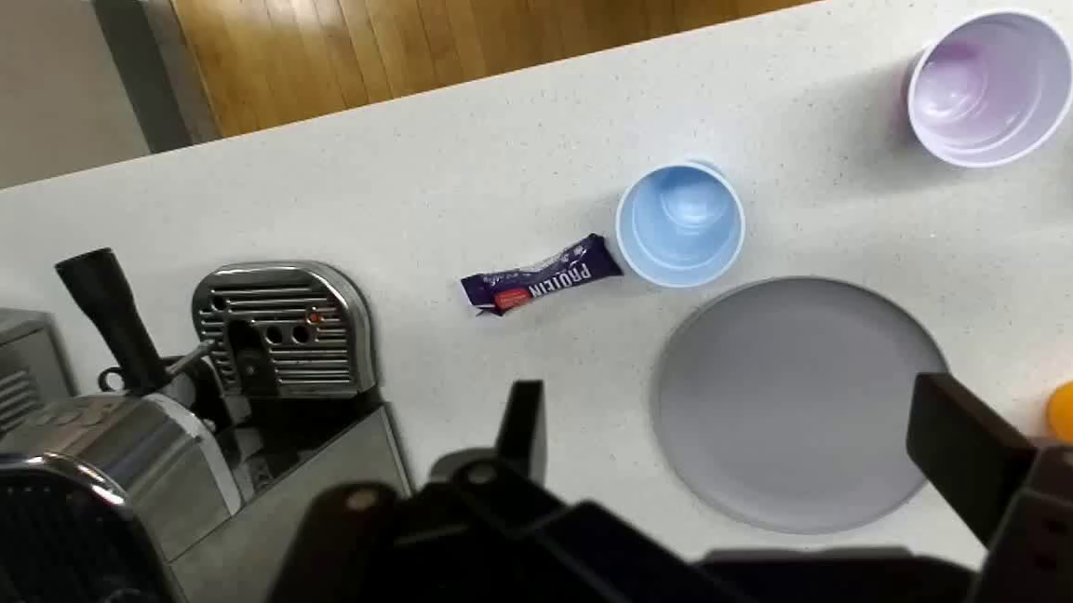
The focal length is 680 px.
Q: left or right: which way should the grey plate @ (795, 359) move to be centred horizontally in the shot?
A: left
Q: is a 6 cm opening between the fingers wide enough for the blue cup @ (679, 215)?
A: No.
Q: The grey plate @ (795, 359) stays put; if you carried the purple protein bar wrapper there, would you move it right or left across the image?
A: right
Q: relative to the blue cup @ (679, 215), is the magenta cup @ (989, 94) left or right in the picture?
A: right
Q: Which direction in the image, down or up, should the blue cup @ (679, 215) be moved toward the grey plate @ (795, 359)?
A: down
